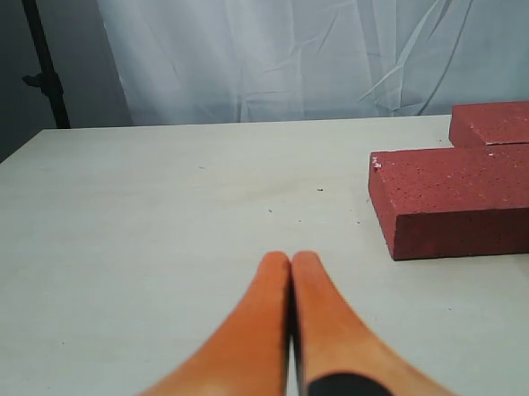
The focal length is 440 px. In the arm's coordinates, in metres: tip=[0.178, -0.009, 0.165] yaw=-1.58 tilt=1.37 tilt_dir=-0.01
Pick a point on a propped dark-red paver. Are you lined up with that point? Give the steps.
Propped dark-red paver: pixel (477, 202)
Spot straight below the gripper: below the image
Error right in the image: about 0.166 m
Error up in the image: about 0.230 m
Image right, in the arm's axes = (cos(yaw), sin(yaw)) = (cos(-1.58), sin(-1.58)) = (-0.009, -1.000)
Image up, in the arm's axes = (-sin(yaw), cos(yaw)) = (1.000, -0.009)
Move = error right * image right + error up * image up = 0.166 * (-0.009, -1.000) + 0.230 * (1.000, -0.009) = (0.229, -0.168) m
New position = tip + move = (0.178, -0.009) + (0.229, -0.168) = (0.407, -0.177) m
Distance to move = sqrt(0.229^2 + (-0.168)^2) = 0.284 m
Lined up (within 0.02 m)? 0.284 >= 0.02, so no
